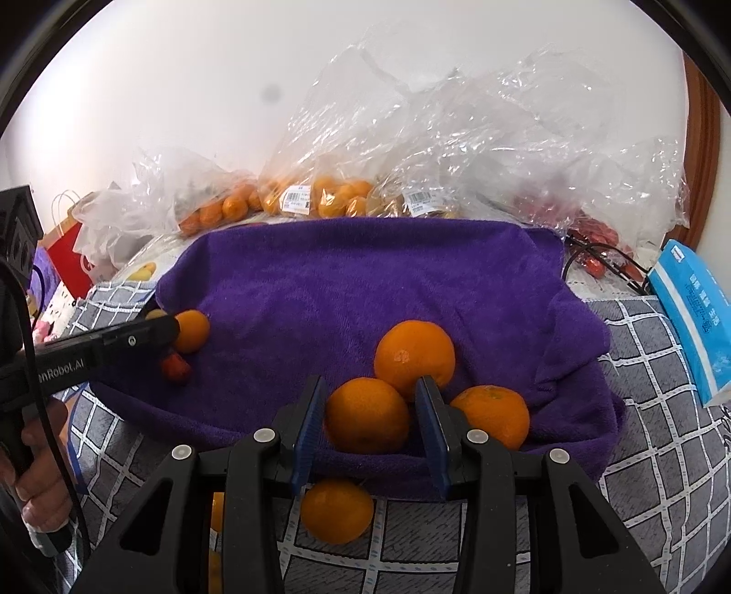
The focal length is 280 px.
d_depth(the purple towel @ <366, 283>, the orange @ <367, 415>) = 114 millimeters
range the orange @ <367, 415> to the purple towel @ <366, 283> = 132 millimeters
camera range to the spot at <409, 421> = 119 millimeters
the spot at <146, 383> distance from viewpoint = 156 millimeters
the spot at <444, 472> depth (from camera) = 67 millimeters
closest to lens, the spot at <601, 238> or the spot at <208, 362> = the spot at <208, 362>
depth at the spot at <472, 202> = 260 millimeters
